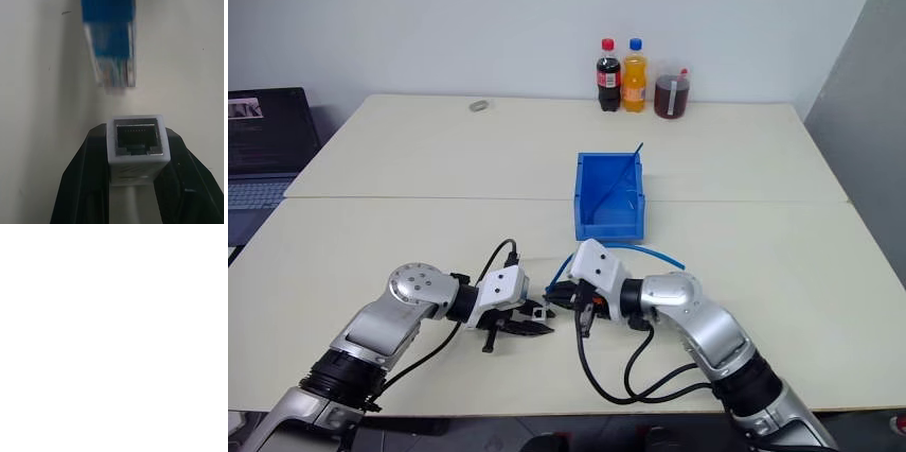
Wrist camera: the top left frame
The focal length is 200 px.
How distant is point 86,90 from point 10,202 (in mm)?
70

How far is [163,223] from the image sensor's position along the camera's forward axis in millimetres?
76

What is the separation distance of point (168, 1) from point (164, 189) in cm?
13.5

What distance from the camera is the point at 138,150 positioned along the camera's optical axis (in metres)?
0.068

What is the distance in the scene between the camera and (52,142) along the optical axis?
0.351 ft

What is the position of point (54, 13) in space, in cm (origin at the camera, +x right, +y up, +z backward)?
(-4.2, 7.2, -14.4)

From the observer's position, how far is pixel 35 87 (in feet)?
0.394

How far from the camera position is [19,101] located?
4.58 inches

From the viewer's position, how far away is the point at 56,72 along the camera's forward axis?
125mm

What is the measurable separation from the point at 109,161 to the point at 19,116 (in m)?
0.070

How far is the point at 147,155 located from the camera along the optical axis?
0.067 metres

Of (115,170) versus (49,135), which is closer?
(115,170)

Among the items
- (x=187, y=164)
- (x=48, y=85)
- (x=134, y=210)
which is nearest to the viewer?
(x=187, y=164)

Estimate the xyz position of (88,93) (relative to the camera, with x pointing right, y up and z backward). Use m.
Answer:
(-0.014, 0.011, -0.118)

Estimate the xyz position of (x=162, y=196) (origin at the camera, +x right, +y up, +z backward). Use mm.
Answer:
(19, -32, -76)

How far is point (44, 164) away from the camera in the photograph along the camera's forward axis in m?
0.102

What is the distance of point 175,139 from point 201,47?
0.277 ft

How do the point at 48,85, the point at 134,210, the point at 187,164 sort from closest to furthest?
the point at 187,164 < the point at 134,210 < the point at 48,85

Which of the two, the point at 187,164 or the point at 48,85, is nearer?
the point at 187,164

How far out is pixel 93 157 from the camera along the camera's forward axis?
0.069 meters

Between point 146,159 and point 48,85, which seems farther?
point 48,85

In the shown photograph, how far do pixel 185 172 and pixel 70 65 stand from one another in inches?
3.72
